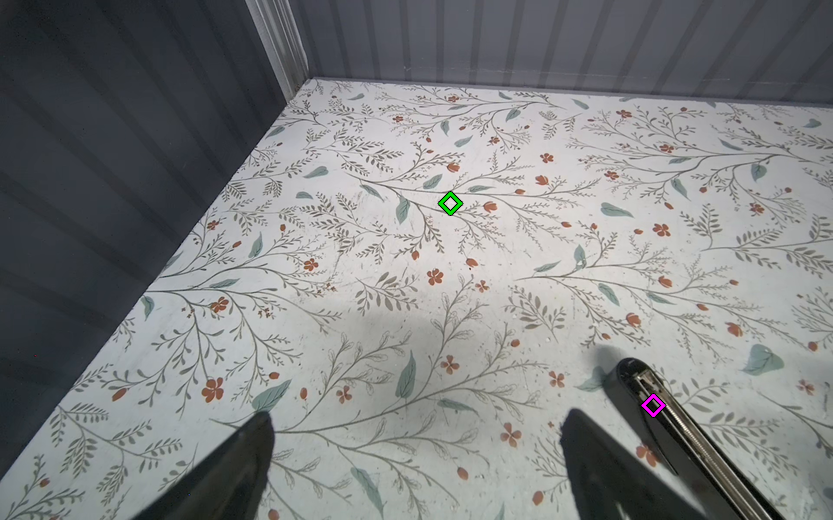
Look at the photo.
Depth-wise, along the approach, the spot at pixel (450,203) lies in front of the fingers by 26.5 cm.
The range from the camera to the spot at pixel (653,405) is 19.6 cm.
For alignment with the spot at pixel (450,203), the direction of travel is right.
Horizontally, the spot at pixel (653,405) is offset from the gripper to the right.
